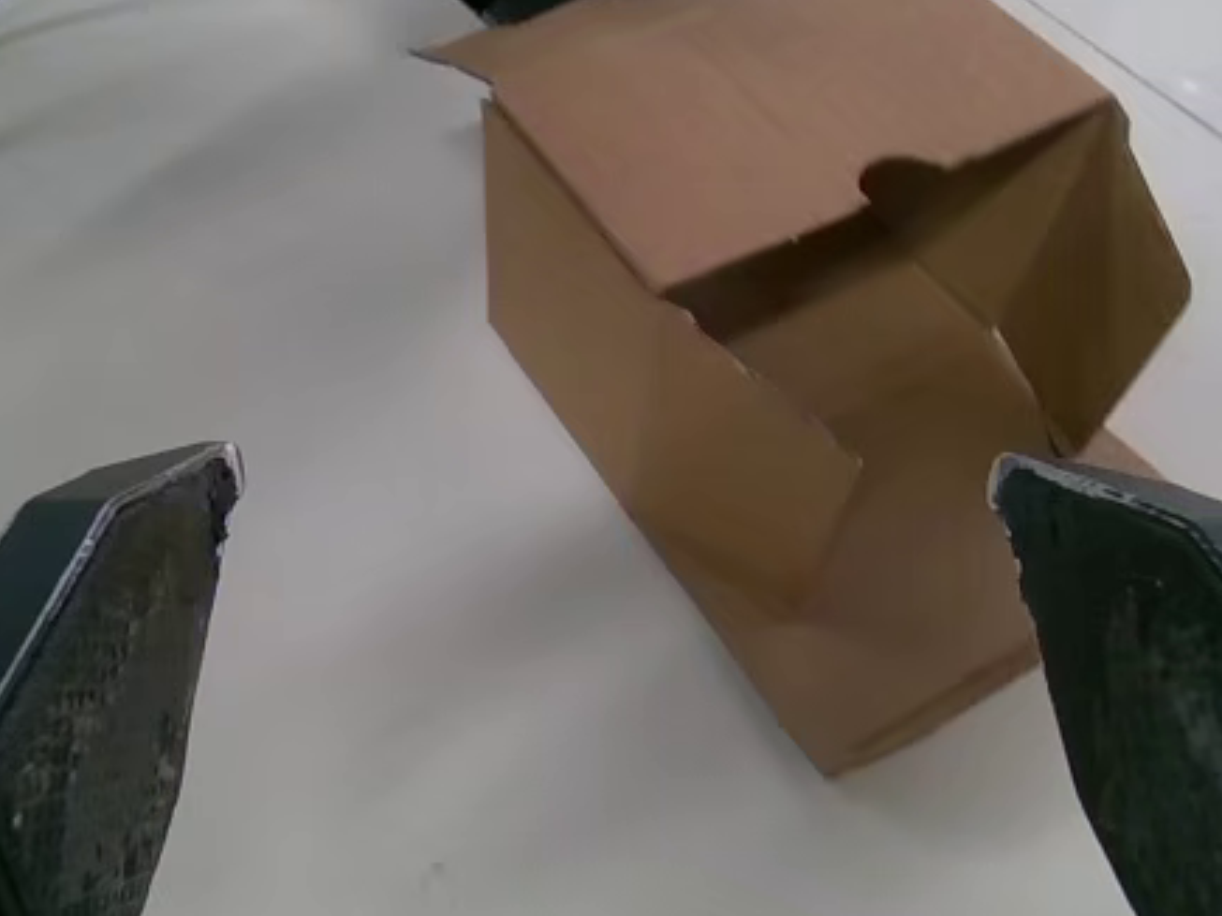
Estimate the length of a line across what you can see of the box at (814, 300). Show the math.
Real size ≈ 12.1 cm
Edge pixels: (593, 460), (1104, 92)
Apparent size = √((1104 - 593)² + (460 - 92)²) = 630 px
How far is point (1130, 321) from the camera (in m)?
0.219
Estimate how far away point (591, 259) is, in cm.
20.6
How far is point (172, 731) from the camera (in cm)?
8.7
